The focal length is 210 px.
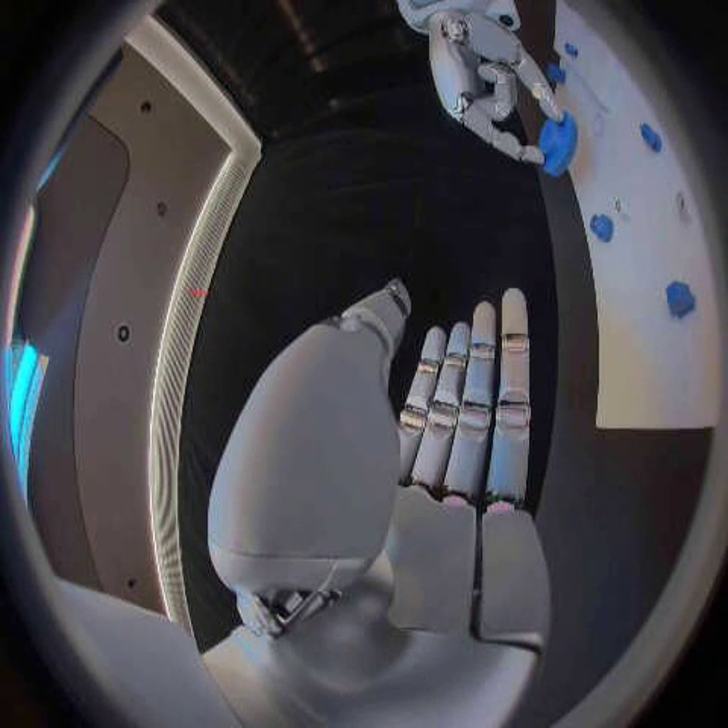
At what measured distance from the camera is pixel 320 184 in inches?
32.60

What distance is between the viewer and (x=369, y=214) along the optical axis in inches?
26.82

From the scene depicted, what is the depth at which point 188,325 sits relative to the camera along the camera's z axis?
39.27 inches

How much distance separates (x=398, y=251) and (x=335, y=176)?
0.51 meters

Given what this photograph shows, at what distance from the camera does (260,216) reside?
97.9cm

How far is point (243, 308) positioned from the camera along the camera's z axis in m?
0.86

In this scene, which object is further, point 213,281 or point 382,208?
point 213,281

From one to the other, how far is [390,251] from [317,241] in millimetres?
317

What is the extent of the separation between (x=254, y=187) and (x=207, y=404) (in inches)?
47.22

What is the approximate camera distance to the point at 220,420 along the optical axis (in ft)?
2.65

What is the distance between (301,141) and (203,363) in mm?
1284

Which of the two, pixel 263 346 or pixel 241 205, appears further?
pixel 241 205

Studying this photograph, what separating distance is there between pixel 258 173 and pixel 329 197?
0.93m

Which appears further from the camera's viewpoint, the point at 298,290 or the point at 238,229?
the point at 238,229

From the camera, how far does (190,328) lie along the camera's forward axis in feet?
3.31

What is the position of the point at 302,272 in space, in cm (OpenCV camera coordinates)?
(-25.5, -29.0, 75.3)

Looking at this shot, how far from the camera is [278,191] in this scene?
0.96 metres

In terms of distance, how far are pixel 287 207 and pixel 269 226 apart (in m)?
0.13

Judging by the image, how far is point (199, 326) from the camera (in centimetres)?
103.1

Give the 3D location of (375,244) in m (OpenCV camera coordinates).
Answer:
(0.027, -0.323, 0.648)

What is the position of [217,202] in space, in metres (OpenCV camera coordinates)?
(-1.046, -0.905, 1.031)
